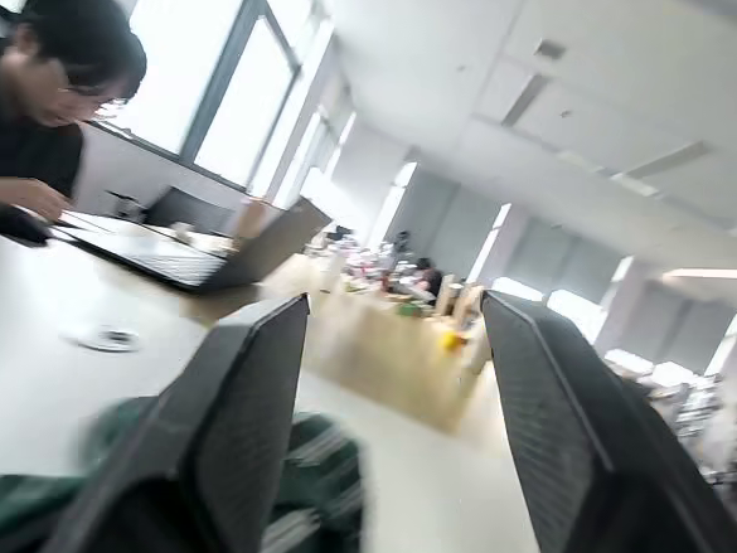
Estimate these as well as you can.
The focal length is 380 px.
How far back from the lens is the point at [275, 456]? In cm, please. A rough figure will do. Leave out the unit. 8
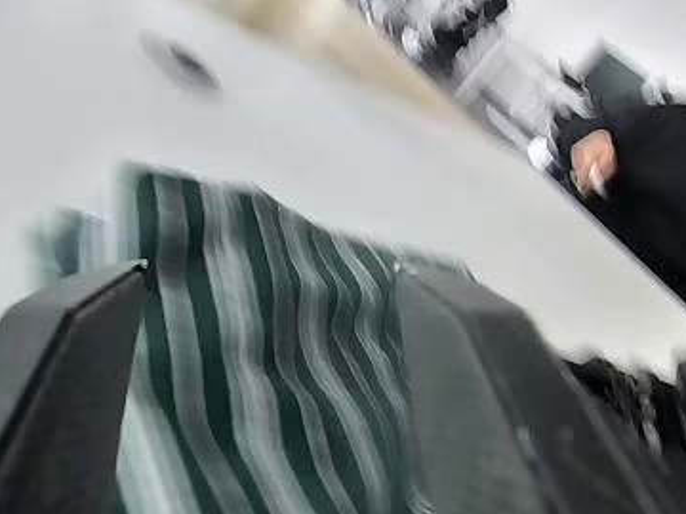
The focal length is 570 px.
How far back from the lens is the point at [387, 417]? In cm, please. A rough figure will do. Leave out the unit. 26
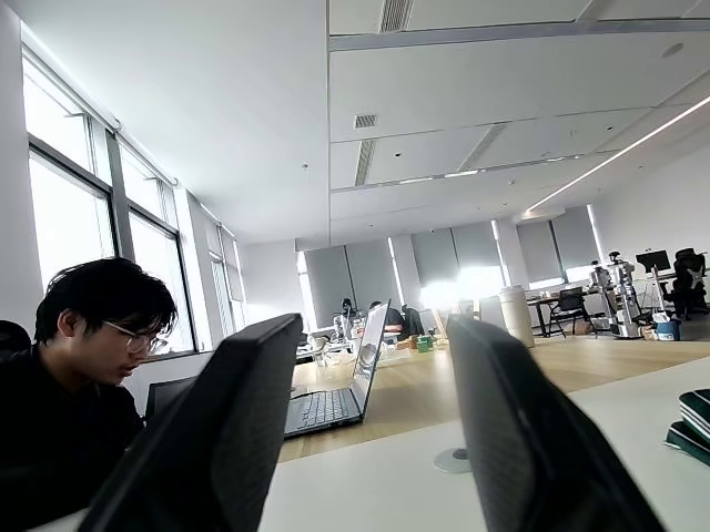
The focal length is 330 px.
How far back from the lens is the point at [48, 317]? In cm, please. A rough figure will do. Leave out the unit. 62
